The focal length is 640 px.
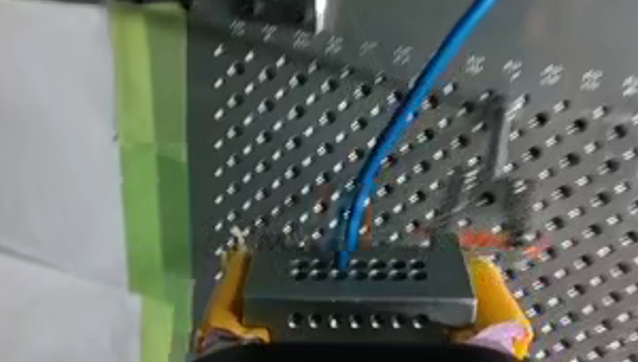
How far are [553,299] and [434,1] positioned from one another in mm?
193

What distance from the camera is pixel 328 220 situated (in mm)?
410

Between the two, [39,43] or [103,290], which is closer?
[39,43]

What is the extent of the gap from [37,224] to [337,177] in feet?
0.803

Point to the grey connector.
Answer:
[360,284]

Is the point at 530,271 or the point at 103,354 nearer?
the point at 530,271

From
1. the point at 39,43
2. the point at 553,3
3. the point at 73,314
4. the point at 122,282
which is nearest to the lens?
the point at 553,3

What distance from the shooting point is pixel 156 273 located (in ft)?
1.546

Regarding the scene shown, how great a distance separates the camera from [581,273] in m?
0.370

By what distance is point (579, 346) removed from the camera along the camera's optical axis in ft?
1.271

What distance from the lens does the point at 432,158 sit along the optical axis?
37.3 cm

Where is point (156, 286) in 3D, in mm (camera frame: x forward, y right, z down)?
(476, -119, 77)

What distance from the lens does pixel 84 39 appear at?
16.50 inches

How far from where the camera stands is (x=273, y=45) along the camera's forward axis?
37.9 centimetres

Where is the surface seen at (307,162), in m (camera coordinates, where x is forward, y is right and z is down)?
(0.402, -0.007, -0.011)

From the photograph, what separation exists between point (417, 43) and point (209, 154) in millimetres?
154

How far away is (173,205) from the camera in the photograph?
44.4 cm

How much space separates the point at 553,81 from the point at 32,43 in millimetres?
330
